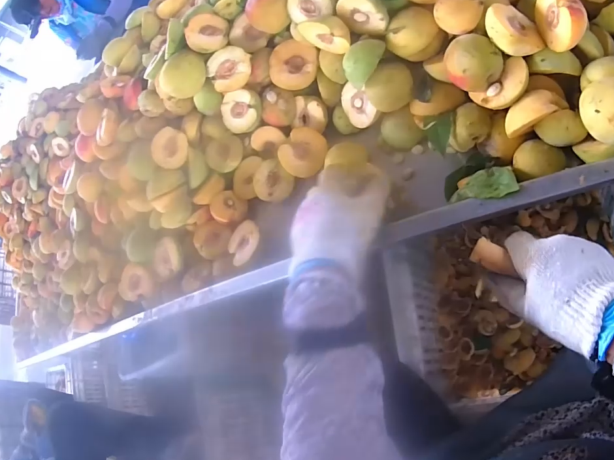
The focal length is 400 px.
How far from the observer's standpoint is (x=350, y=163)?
0.465 meters

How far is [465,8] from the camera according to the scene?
1.036ft

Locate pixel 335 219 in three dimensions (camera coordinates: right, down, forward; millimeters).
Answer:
(25, -9, 346)

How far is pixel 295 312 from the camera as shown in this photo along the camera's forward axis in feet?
1.022

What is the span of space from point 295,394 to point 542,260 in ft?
0.717

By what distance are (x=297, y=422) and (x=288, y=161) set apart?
31.9 cm

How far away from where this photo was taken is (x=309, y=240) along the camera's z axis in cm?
35.1

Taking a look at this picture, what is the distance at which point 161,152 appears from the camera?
0.531 metres

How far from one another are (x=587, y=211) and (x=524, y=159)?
30.1cm

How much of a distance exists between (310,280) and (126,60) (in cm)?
54.8

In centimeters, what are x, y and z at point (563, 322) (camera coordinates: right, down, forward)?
(18.2, 6.6, 24.1)

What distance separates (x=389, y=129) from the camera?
0.444m

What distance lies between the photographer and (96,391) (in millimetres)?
1257

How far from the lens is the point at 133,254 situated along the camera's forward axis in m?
0.588

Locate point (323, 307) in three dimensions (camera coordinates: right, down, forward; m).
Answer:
(0.012, 0.058, 0.304)

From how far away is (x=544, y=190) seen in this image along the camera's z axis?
0.304 m
